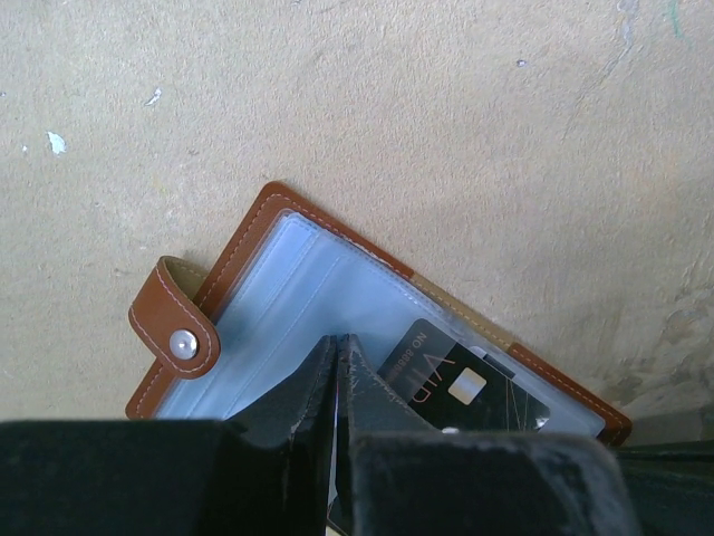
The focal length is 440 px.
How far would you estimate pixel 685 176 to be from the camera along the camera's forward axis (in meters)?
0.144

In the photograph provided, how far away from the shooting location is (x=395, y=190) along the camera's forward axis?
145 millimetres

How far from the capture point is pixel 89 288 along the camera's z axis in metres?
0.153

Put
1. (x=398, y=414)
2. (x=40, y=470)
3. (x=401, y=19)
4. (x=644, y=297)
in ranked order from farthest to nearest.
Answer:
(x=644, y=297)
(x=401, y=19)
(x=398, y=414)
(x=40, y=470)

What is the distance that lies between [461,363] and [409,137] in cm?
7.7

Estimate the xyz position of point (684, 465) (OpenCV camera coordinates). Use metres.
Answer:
(0.088, 0.053, 0.117)

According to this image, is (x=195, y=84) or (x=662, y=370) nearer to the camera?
(x=195, y=84)

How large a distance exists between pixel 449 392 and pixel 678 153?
0.110 meters

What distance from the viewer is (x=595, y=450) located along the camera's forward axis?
1.27 inches

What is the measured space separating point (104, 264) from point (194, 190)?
0.042 metres

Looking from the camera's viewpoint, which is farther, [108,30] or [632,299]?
[632,299]

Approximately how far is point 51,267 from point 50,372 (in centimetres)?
4.1

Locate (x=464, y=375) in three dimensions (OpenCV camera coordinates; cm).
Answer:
(3.5, 3.6, 14.8)

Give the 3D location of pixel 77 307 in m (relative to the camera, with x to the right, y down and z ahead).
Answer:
(-0.102, 0.013, 0.154)

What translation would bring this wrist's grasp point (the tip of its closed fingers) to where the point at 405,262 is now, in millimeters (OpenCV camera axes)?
(23, -28, 2)

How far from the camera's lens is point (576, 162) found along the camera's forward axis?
143mm

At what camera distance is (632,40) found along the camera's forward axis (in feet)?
0.440

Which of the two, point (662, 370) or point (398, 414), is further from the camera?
point (662, 370)

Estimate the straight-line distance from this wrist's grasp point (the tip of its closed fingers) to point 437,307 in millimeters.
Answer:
36

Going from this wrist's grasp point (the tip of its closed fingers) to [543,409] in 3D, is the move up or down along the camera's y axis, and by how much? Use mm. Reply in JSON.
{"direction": "down", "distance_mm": 23}

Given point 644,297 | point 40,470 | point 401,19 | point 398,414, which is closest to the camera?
point 40,470

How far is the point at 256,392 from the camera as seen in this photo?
0.504 feet

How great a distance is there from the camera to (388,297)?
5.73 inches

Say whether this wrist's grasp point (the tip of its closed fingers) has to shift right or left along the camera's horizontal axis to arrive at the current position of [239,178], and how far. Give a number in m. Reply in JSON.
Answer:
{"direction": "left", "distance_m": 0.033}

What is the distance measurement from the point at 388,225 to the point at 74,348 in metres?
0.124

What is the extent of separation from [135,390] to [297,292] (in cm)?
7.5

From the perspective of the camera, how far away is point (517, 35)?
13.4 centimetres
